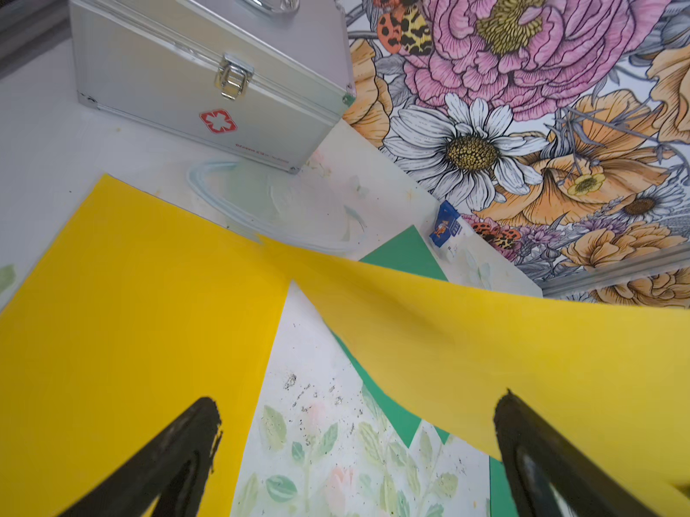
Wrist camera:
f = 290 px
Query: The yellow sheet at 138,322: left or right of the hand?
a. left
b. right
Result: a.
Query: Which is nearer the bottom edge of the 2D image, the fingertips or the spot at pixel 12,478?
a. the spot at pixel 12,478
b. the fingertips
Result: a.
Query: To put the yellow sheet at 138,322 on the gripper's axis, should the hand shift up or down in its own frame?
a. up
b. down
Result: b.
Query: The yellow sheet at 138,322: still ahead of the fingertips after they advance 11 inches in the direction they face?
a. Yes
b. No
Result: b.
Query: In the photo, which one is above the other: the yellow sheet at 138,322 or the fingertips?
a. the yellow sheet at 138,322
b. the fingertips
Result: a.
